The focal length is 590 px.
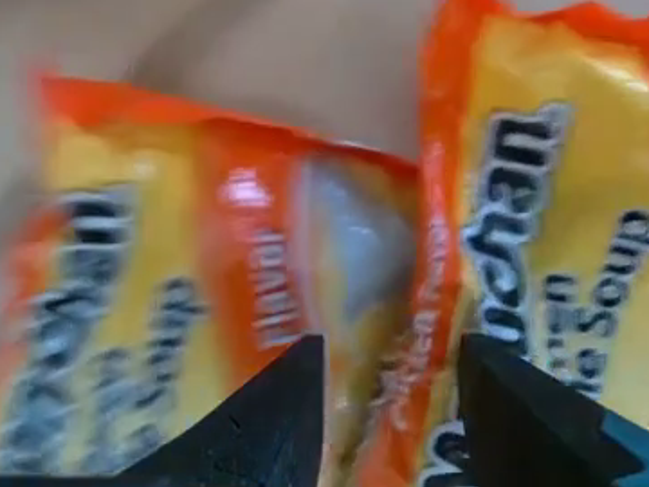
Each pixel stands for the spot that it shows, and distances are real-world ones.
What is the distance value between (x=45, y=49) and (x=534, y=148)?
0.116 m

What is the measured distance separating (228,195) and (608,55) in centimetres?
7.9

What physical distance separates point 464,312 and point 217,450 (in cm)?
6.0

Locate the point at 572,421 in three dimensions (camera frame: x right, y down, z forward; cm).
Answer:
(3.0, 2.2, 7.0)

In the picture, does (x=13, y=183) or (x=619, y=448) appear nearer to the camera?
(x=619, y=448)

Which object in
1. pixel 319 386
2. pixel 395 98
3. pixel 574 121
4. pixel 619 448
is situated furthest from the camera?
pixel 395 98

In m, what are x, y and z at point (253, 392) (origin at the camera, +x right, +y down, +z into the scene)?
(-0.010, 0.020, 0.080)

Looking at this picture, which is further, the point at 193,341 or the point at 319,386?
the point at 193,341

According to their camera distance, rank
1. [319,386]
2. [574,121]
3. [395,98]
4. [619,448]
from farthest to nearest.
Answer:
[395,98] > [574,121] > [319,386] > [619,448]

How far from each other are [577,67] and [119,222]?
95 millimetres

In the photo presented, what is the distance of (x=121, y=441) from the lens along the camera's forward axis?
123 millimetres

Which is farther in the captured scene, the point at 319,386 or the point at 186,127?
the point at 186,127

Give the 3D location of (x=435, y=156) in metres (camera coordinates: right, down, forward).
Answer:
(0.021, -0.017, 0.112)

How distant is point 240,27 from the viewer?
0.449 feet

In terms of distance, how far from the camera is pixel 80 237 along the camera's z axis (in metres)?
0.120

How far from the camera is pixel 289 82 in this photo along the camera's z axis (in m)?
0.139

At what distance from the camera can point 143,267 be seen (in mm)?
121

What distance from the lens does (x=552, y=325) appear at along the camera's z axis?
111mm

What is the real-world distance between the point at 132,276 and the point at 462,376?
0.069 m

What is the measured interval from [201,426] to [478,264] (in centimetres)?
6.2

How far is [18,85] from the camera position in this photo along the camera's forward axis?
14.7cm

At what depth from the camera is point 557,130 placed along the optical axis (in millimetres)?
110

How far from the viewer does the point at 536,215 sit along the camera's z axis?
0.111m
